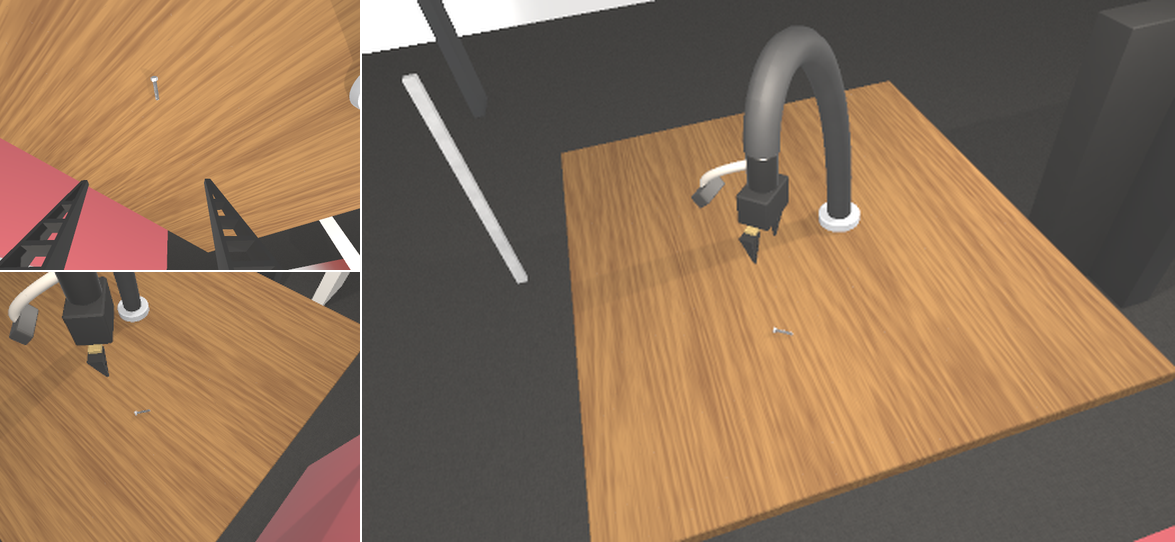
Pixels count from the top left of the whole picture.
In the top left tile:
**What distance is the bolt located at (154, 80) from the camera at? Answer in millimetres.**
Estimated at 265 mm.

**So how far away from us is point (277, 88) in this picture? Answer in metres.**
The depth is 0.290 m.

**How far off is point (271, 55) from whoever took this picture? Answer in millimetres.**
259 mm from the camera.

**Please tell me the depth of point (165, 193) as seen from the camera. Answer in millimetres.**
It's roughly 451 mm from the lens.

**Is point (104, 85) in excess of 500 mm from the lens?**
no

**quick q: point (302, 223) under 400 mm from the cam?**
no

